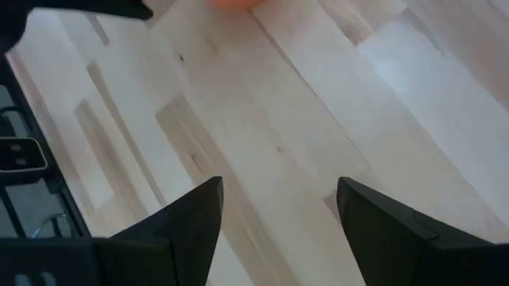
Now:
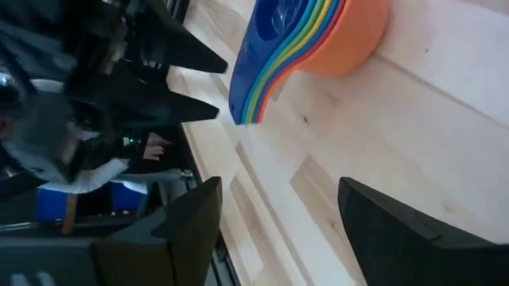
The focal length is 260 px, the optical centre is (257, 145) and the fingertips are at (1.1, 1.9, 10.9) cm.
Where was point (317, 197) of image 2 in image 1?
[182, 133]
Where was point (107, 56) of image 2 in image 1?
out of view
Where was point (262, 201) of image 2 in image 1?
[119, 131]
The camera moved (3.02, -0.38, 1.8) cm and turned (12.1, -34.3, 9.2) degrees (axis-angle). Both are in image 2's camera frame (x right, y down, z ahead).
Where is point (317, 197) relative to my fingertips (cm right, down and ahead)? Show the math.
In image 1: (182, 133)
Lens distortion: small
Without the rotation = (182, 133) rotated by (-12.1, 34.3, -9.2) degrees = (346, 189)
Parallax in x = 346 − 317 = 29 px
Pixels from centre = 346 − 257 = 89 px
Depth = (focal length × move right − pixels from centre × move ahead) ÷ parallax = (260 × 3.02 − 89 × 1.8) ÷ 29 = (785.2 − 160.2) ÷ 29 = 625 ÷ 29 = 21.6 cm
Right of the camera = (x − centre x) × depth ÷ focal length = (317 − 257) × 21.6 ÷ 260 = 5.0 cm
Down from the camera = (y − centre y) × depth ÷ focal length = (197 − 145) × 21.6 ÷ 260 = 4.3 cm
Offset = (right, down, depth) − fingertips = (5.0, 4.3, 21.6) − (1.1, 1.9, 10.9) = (3.9, 2.4, 10.7) cm
If I closed now, would that point be between the fingertips? no
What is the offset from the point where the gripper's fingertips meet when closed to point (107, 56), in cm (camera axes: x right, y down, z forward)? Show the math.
In image 1: out of view, so can't triangulate
Depth ≈ 16.6 cm
Right of the camera ≈ -9.7 cm
Down from the camera ≈ -5.8 cm
Offset = (right, down, depth) − fingertips = (-9.7, -5.8, 16.6) − (1.1, 1.9, 10.9) = (-10.8, -7.7, 5.7) cm
If I closed now, would that point be between the fingertips? no
